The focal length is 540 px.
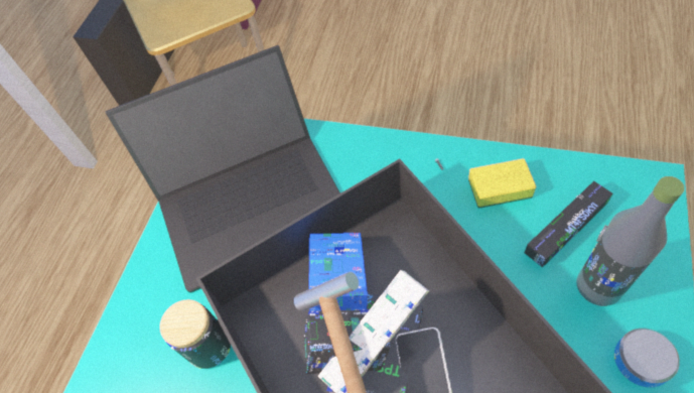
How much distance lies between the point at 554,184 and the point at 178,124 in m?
0.725

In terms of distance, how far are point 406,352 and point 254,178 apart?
1.547 ft

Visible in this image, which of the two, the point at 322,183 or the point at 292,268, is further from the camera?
the point at 322,183

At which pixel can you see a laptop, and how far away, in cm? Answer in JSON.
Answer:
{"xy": [225, 158], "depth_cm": 109.5}

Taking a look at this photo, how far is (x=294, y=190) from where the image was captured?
1069 mm

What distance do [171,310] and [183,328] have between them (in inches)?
1.46

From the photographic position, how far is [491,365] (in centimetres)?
85.3

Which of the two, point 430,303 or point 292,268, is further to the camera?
point 292,268

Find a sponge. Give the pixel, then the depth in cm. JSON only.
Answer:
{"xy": [502, 183], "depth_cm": 99.7}

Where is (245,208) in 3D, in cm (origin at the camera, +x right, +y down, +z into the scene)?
(-20.0, 2.3, 105.8)

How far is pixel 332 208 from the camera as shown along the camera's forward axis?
934 mm

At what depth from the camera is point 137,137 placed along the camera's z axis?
1.012 m

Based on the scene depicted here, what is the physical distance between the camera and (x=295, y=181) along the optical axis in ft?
3.546

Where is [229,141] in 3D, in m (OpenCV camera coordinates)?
(-0.235, -0.109, 1.080)

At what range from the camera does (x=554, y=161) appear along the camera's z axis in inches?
41.59

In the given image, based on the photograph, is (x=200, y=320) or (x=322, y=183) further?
(x=322, y=183)

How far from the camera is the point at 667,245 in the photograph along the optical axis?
93.6cm

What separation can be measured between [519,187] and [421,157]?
207 millimetres

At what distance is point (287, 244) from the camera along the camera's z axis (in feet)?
3.069
